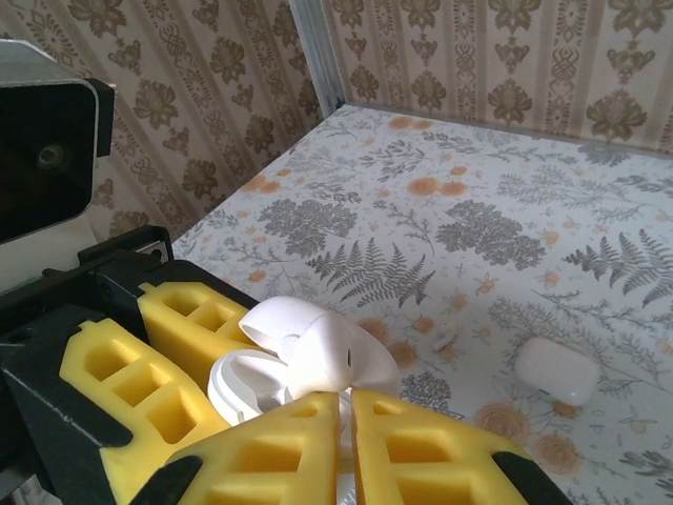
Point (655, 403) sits 31.4 cm from the camera.
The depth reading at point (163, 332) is 12.0 cm.
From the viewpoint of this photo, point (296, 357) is 9.6 cm away.
